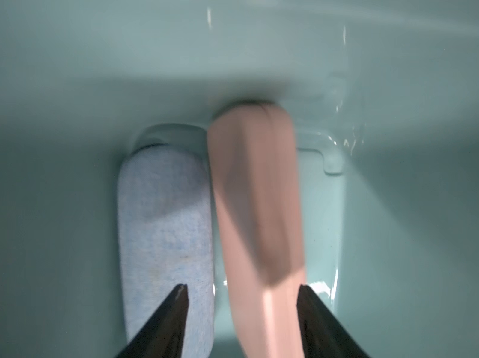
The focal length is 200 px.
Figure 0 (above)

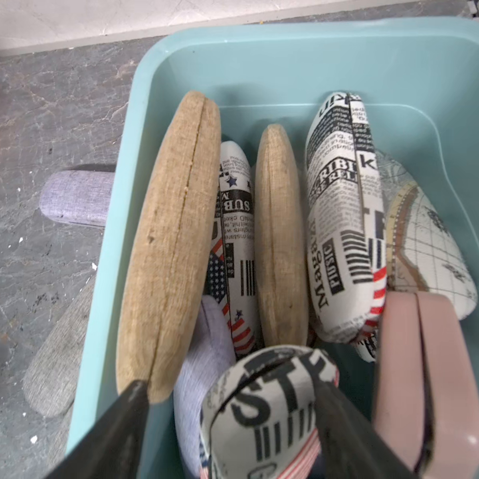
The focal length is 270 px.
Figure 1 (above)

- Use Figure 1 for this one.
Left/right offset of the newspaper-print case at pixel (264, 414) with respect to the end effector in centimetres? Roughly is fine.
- right by 1cm
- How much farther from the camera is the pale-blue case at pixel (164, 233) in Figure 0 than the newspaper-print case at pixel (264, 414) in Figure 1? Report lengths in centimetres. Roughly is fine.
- 4cm
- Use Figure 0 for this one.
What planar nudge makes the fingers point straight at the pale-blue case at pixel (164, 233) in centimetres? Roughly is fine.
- left by 5cm / up by 0cm
